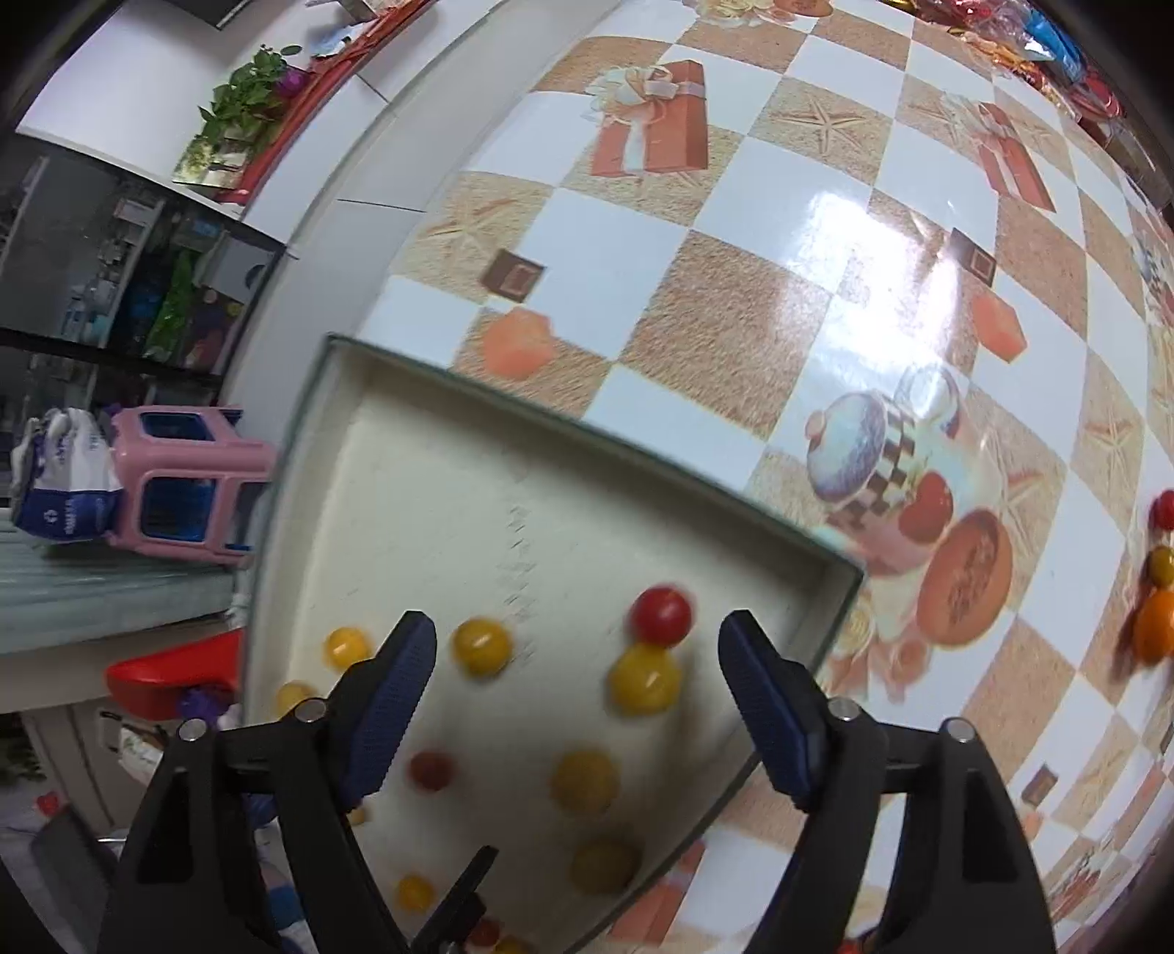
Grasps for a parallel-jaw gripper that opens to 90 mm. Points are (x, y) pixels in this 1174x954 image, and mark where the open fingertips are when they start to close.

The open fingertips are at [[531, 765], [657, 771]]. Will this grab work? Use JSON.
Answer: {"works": true}

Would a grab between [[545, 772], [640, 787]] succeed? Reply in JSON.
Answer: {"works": true}

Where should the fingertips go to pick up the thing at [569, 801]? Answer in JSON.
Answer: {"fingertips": [[537, 743], [649, 791]]}

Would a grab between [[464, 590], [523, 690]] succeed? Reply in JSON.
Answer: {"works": true}

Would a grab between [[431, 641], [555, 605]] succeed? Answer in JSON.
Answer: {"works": true}

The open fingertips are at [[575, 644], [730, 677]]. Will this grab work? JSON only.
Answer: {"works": true}

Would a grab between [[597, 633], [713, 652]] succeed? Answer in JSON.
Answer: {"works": true}

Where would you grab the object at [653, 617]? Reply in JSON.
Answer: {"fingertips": [[591, 634], [719, 655]]}

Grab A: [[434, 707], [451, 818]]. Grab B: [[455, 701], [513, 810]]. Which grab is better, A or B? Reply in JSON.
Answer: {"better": "A", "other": "misses"}

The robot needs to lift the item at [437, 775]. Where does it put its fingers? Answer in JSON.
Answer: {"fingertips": [[406, 732], [468, 798]]}

